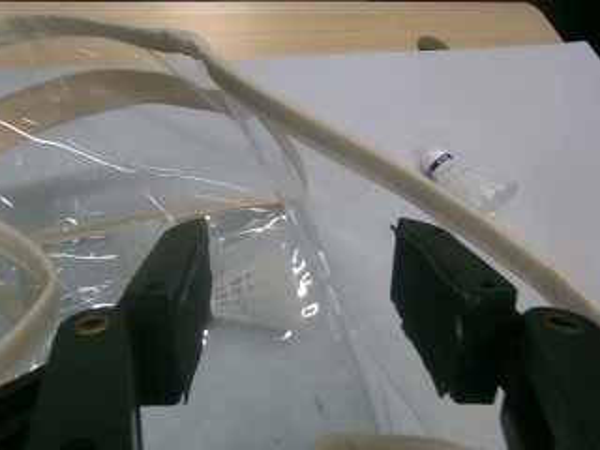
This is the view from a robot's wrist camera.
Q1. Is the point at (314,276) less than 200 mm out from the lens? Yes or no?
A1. no

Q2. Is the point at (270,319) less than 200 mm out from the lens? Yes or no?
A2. no

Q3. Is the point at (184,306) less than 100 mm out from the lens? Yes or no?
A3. yes

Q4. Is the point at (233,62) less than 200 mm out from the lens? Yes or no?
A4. no

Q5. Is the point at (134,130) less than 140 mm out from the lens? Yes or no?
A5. no

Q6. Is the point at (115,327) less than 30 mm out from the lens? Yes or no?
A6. no

